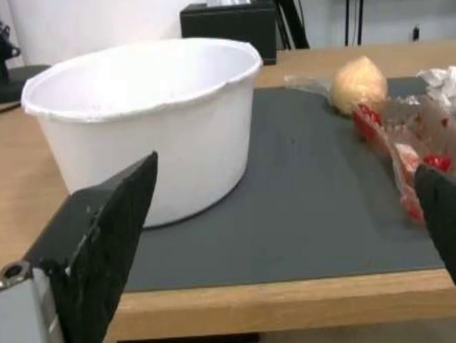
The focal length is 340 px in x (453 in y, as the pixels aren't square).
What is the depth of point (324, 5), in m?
2.919
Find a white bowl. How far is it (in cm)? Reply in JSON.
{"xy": [125, 120], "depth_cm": 24.8}
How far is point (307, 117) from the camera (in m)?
0.470
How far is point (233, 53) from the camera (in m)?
0.393
